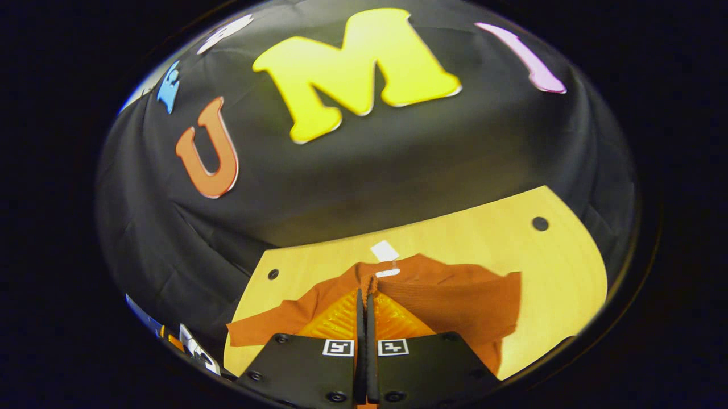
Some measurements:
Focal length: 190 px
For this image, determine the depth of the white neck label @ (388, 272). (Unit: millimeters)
Approximately 420mm.
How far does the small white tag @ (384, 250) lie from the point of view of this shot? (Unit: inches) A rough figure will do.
Approximately 19in.
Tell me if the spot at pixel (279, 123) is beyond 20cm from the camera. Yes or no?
Yes.
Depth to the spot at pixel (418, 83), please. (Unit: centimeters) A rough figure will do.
Approximately 26cm.
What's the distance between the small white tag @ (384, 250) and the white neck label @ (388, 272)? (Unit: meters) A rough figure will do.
Approximately 0.08m.
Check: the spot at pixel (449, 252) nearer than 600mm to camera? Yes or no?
Yes.
